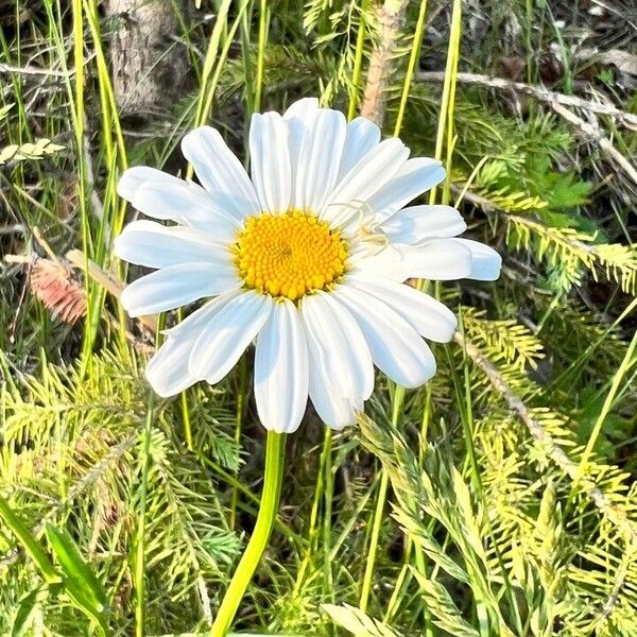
Which is closer to where the photo was taken from, the white daisy flower or point (x=95, y=434)?
The white daisy flower.
Which is the far one, point (x=590, y=240) or the white petal at (x=281, y=369)?
Point (x=590, y=240).
What's the z-distance of point (x=351, y=244) from the camera, in centimeters?
17.9 cm.
Determine the distance from the yellow center disc at (x=289, y=254) to the white daisy flower at (x=296, y=261). Report lengths in centimeters.
0.2 cm.
I need the actual distance from the white petal at (x=281, y=369) to point (x=95, y=434), not the on-screen one. Report lengths in centimeters.
6.3 cm.
